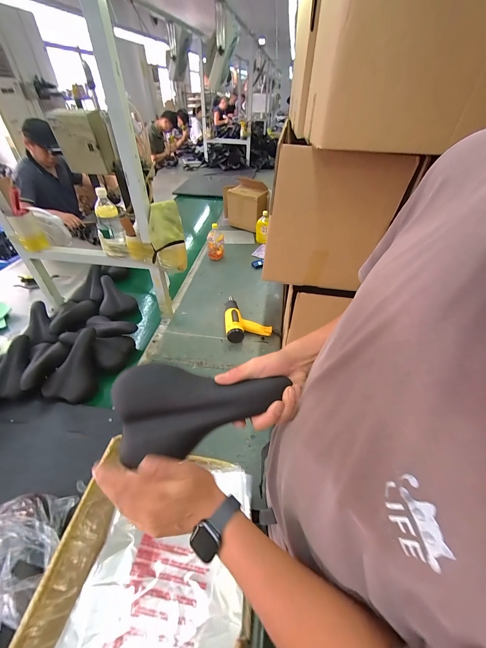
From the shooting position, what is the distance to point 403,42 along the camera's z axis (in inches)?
14.58

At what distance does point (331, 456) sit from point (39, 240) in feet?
4.021

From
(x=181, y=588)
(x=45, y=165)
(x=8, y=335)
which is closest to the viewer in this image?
(x=181, y=588)

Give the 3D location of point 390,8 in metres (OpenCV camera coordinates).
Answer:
(0.200, -0.428, 0.344)

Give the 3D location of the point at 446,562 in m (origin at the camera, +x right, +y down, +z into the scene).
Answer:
(0.117, 0.138, 0.147)

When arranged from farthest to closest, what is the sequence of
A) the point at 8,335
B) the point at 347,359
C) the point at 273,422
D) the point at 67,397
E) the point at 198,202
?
the point at 198,202 > the point at 8,335 > the point at 67,397 > the point at 273,422 > the point at 347,359

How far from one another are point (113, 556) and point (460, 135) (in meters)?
1.014

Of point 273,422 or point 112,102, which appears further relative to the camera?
point 112,102

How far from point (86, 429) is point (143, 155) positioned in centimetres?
201.8

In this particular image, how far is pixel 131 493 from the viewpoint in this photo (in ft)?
1.077

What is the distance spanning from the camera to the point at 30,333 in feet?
3.137

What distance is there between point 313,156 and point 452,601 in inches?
25.87

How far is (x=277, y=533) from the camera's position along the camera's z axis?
40.4 cm

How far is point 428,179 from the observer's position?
26.8cm

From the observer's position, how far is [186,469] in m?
0.343

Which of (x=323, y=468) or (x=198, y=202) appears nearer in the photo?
(x=323, y=468)

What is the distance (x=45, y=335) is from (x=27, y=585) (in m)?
0.812

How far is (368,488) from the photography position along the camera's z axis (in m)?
0.198

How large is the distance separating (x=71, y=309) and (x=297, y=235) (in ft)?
3.335

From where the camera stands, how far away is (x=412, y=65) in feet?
1.278

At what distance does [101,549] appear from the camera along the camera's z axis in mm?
516

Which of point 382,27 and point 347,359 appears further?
point 382,27

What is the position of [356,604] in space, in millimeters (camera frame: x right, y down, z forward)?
(118, 291, 263)
